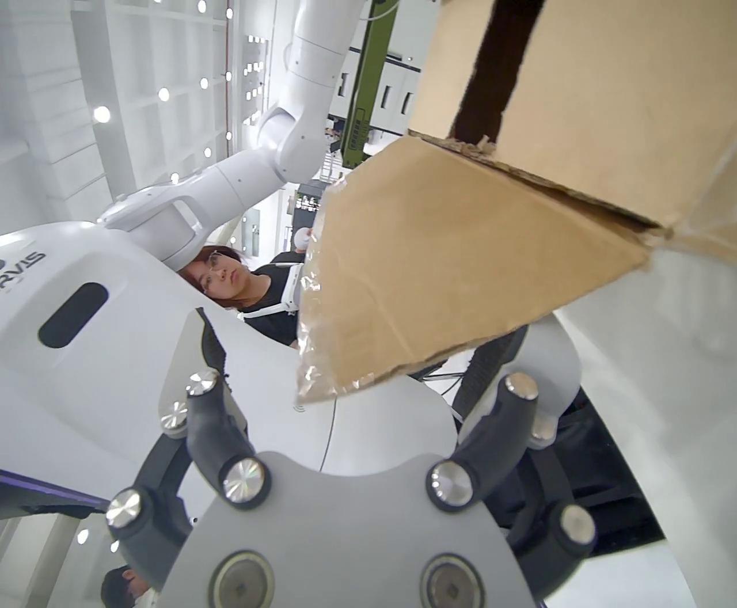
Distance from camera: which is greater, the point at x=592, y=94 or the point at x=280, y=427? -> the point at x=280, y=427
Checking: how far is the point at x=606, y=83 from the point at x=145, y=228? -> Roughly 20.0 inches.
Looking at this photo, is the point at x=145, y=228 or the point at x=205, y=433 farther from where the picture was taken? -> Farther: the point at x=145, y=228
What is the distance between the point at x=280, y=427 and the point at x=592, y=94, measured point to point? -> About 12.7 inches apart.
